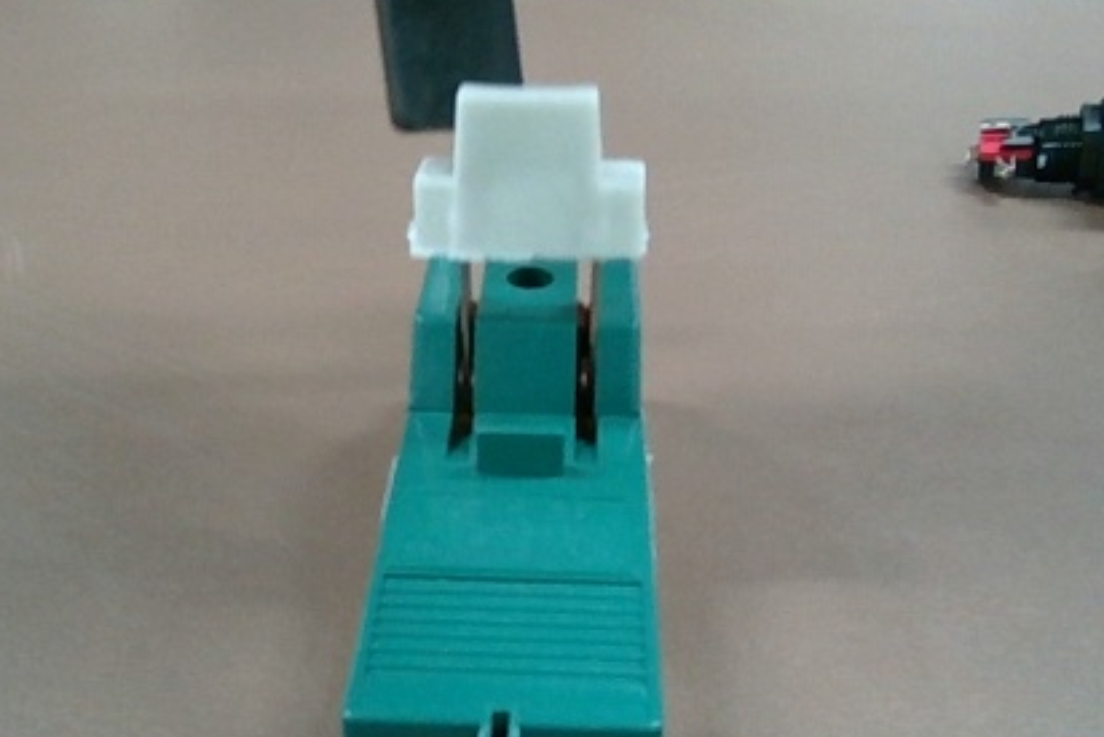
Which of these two is further from the camera: the white toggle seen at (526, 180), the load switch seen at (499, 593)? the white toggle
Edge to edge, how wide is the white toggle seen at (526, 180)? 4.0 centimeters
What's the as-the-crow-flies distance from the white toggle seen at (526, 180) to the load switch seen at (499, 593)? 7.1 centimeters
